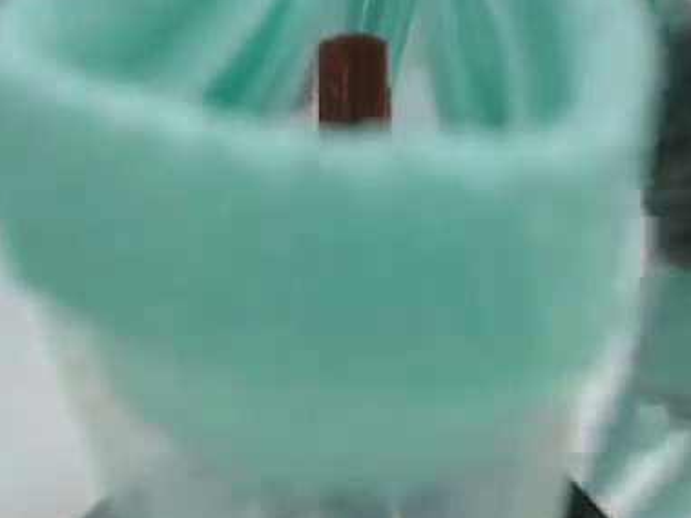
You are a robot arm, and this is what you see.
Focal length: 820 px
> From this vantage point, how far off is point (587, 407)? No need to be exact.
Roughly 27 cm from the viewpoint.
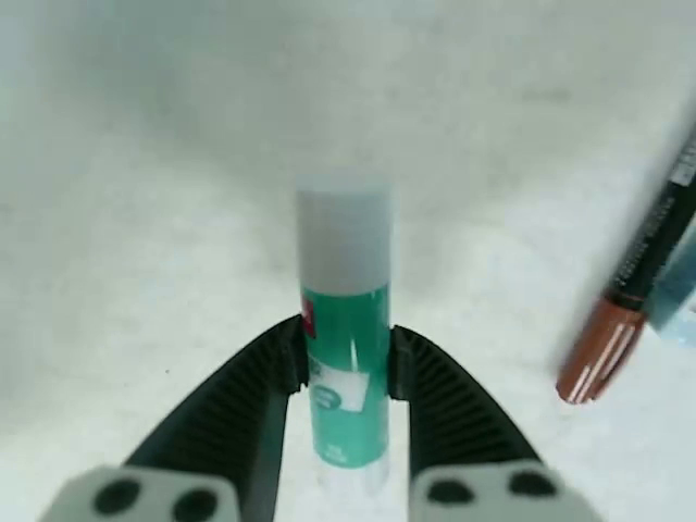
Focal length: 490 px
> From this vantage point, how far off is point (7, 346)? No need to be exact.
Roughly 18 cm from the viewpoint.
